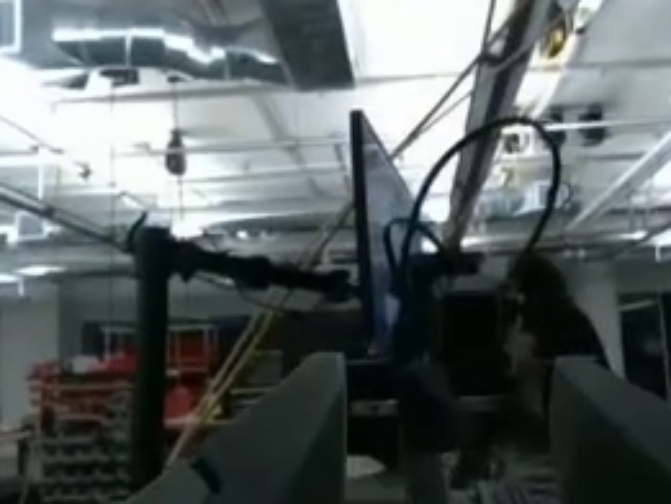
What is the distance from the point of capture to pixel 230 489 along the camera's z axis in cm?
6.9

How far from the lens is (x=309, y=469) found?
7.9cm

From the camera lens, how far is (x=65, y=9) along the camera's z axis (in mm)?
3394

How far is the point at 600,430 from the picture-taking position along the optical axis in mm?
86

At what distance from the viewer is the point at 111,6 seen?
3.42 m

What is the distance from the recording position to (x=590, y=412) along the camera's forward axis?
8.8 cm

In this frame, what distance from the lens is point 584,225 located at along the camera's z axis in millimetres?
4836
